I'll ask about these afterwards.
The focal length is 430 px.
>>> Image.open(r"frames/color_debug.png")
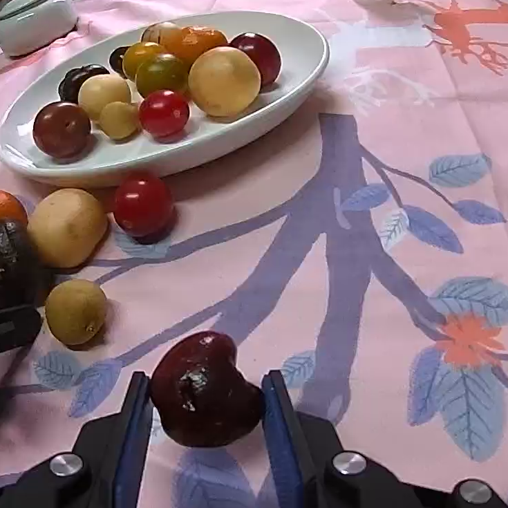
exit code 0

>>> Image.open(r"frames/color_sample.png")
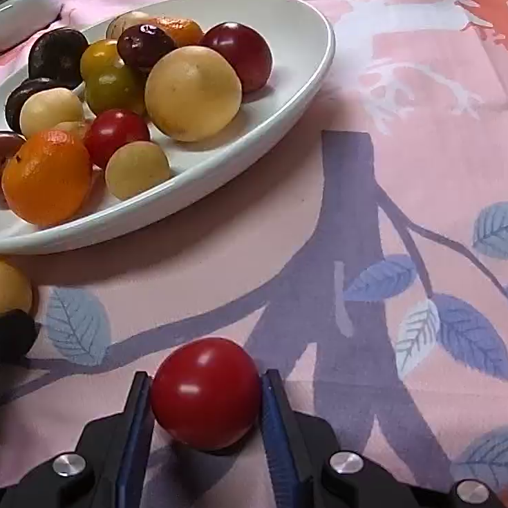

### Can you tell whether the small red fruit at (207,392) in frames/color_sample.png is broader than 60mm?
no

